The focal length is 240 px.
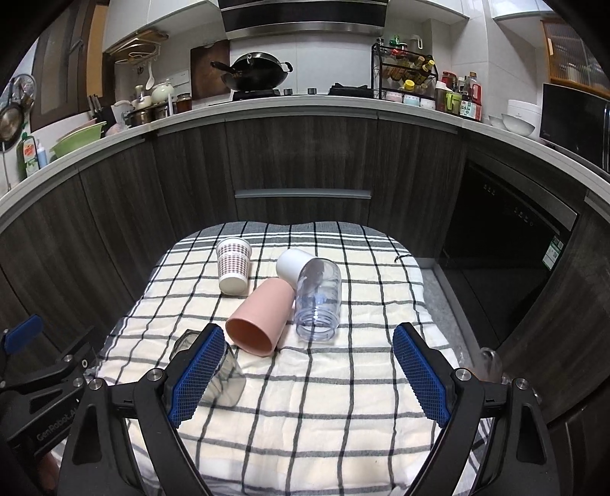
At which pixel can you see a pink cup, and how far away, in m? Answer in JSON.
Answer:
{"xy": [259, 319], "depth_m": 0.287}

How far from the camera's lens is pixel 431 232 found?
103.8 centimetres

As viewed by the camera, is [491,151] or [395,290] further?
[491,151]

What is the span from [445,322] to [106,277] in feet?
4.653

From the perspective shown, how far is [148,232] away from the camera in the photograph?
2.902ft

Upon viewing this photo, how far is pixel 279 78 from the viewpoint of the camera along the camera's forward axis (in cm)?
86.6

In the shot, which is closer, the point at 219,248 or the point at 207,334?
the point at 207,334

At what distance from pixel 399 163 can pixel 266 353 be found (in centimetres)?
87.9

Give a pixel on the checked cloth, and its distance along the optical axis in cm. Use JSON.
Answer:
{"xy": [324, 400], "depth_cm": 26.2}

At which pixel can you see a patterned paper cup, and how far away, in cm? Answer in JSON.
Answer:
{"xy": [233, 265], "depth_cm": 39.9}

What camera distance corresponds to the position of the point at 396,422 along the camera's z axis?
0.746 ft

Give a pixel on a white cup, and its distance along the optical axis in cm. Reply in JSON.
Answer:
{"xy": [291, 263], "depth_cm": 39.5}

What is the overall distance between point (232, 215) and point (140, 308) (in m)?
0.738

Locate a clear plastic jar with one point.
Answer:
[318, 301]

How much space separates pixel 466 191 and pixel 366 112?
52.8 cm

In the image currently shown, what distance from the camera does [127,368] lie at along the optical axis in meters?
0.265

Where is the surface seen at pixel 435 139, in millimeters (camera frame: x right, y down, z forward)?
(526, -502, 766)

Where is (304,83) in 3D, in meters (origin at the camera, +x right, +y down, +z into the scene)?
(-0.019, -1.060, 1.103)

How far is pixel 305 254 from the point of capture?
0.401 metres

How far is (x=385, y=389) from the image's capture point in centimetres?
26.8

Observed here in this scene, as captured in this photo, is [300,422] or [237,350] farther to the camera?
[237,350]

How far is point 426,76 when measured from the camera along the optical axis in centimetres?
86.1
